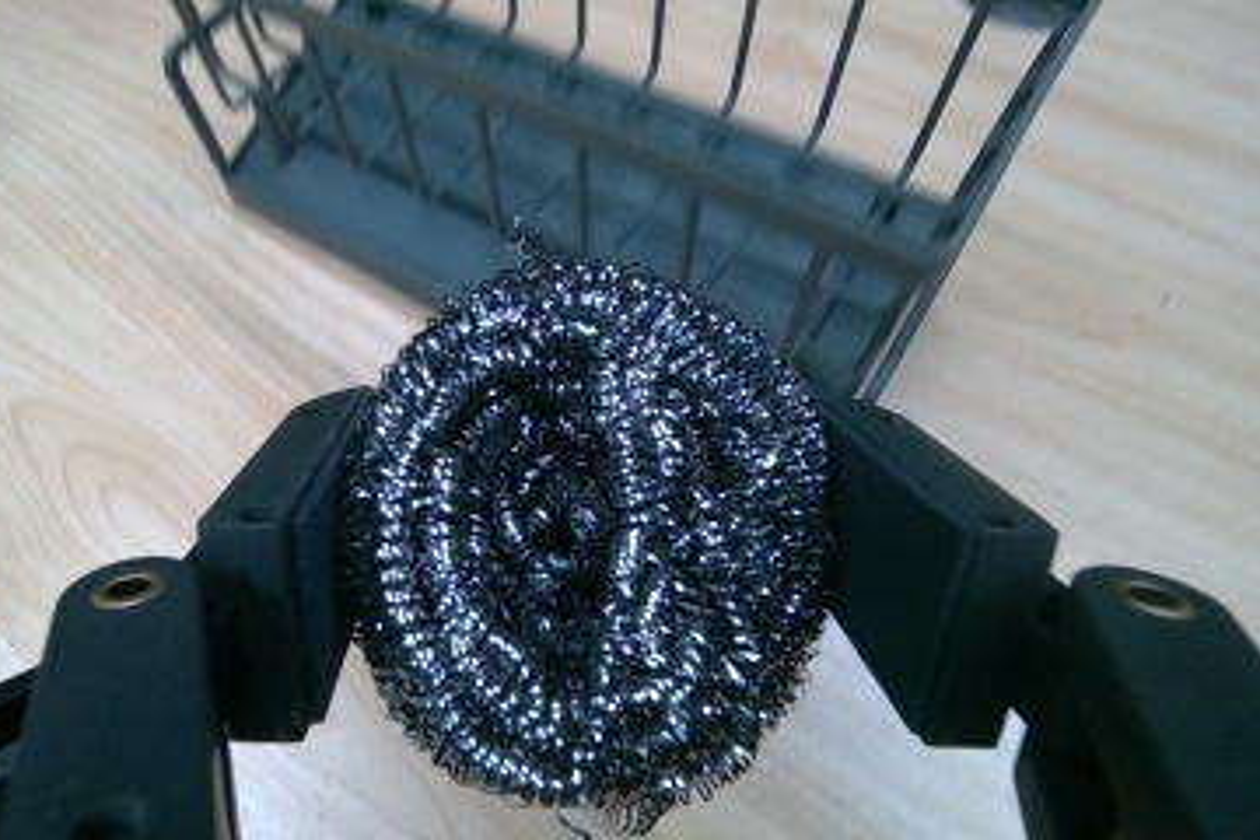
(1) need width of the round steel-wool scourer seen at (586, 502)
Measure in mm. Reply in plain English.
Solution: The round steel-wool scourer seen at (586, 502): about 55 mm.
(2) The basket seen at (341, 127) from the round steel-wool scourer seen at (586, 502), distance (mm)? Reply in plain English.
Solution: Best guess: 217 mm.
